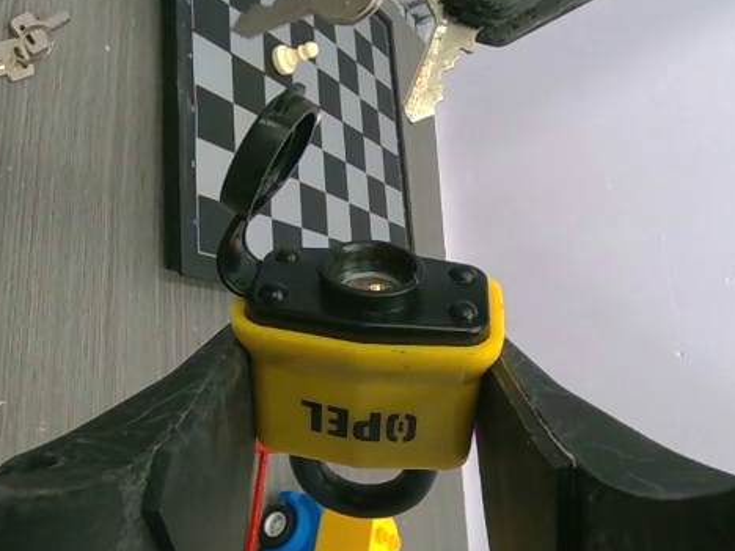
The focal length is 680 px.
[request] depth from camera for the point at column 93, row 328
(A) 6 cm
(B) 19 cm
(C) 11 cm
(D) 35 cm
[reply] D
[request] depth from camera for the point at column 91, row 325
(A) 35 cm
(B) 21 cm
[reply] A
[request] depth from camera for the point at column 18, row 193
(A) 11 cm
(B) 16 cm
(C) 23 cm
(D) 32 cm
[reply] D
[request] depth from camera for the point at column 685, row 405
(A) 66 cm
(B) 141 cm
(C) 31 cm
(D) 300 cm
[reply] A
[request] depth from camera for the point at column 244, row 255
(A) 3 cm
(B) 12 cm
(C) 6 cm
(D) 25 cm
[reply] B
[request] depth from camera for the point at column 77, row 352
(A) 34 cm
(B) 18 cm
[reply] A
[request] What depth would a depth sensor at the camera report for the point at column 170, row 325?
(A) 57 cm
(B) 39 cm
(C) 19 cm
(D) 27 cm
[reply] B
[request] How far are the point at column 685, row 405 and the point at column 244, row 255 from each other?
(A) 22 cm
(B) 38 cm
(C) 65 cm
[reply] C
